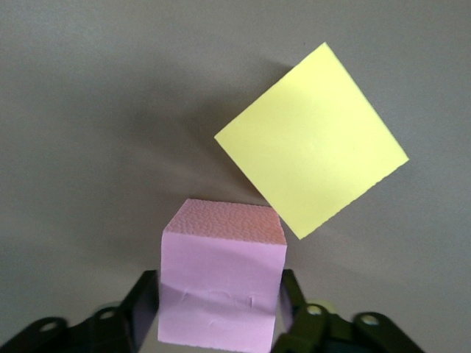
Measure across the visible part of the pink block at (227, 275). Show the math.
True size ≈ 5.6 cm
Edge pixels: (161, 268), (279, 282)
Apparent size = √((279 − 161)² + (282 − 268)²) = 119 px
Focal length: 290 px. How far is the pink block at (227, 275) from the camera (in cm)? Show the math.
Distance from the camera = focal length × true size ÷ apparent size = 290 × 5.6 ÷ 119 = 13.6 cm
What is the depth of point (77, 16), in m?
0.164
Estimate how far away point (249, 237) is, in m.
0.133
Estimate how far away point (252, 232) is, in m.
0.141
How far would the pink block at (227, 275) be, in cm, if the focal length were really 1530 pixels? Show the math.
Distance from the camera = focal length × true size ÷ apparent size = 1530 × 5.6 ÷ 119 = 72.0 cm
